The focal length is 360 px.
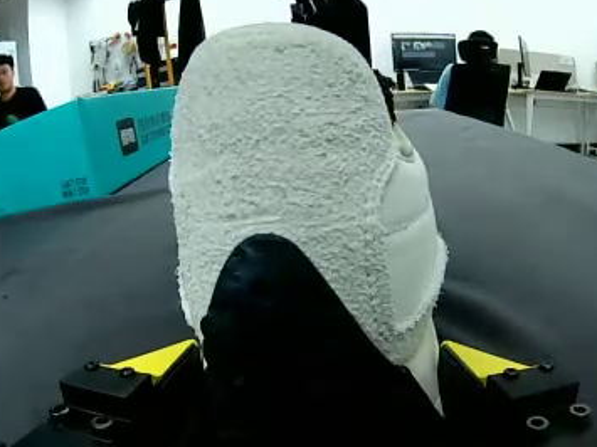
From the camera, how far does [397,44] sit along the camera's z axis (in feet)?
9.07

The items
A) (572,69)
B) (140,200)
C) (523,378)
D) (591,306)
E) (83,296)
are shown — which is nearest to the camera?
(523,378)

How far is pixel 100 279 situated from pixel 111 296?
0.107ft

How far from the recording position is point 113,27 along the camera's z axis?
288.0 centimetres

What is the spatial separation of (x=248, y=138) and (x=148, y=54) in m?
2.69

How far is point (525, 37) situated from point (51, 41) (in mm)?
4858

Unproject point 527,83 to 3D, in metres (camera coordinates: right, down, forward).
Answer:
(2.102, -1.299, 2.605)

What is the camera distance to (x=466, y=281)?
0.17 m

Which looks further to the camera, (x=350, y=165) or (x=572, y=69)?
(x=572, y=69)

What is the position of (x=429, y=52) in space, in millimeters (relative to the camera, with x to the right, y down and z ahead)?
(1153, -1524, 2751)

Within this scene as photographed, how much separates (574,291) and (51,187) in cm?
57.6

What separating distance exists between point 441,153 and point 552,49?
3.68 metres

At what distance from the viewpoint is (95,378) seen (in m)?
0.07

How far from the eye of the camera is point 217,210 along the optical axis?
0.08 m

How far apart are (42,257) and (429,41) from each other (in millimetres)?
3274

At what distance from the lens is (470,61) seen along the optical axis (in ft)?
6.22

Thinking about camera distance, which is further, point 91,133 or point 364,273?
point 91,133

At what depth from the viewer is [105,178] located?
1.438 feet

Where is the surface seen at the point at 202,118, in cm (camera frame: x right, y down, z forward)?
(-2.1, -2.2, 7.2)

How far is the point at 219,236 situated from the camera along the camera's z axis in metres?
0.08

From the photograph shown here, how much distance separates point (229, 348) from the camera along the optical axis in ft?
0.26

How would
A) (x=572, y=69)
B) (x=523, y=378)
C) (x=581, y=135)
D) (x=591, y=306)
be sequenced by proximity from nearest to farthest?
(x=523, y=378) < (x=591, y=306) < (x=572, y=69) < (x=581, y=135)

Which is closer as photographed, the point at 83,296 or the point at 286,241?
the point at 286,241
